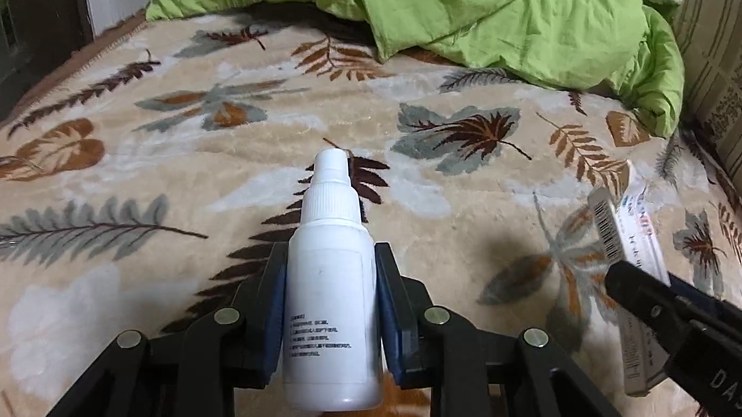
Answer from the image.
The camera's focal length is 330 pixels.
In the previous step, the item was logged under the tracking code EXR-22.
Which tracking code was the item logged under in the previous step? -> The item was logged under the tracking code EXR-22.
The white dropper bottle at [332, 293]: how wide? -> Roughly 2.8 cm
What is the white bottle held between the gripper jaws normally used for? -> Holding and dispensing liquid
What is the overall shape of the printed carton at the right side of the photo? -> A narrow rectangular box
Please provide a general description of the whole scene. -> A dark gripper holds a white bottle above a beige fabric surface decorated with leaves. A second dark gripper on the right holds a white printed carton. Bright green fabric lies rumpled at the top of the view.
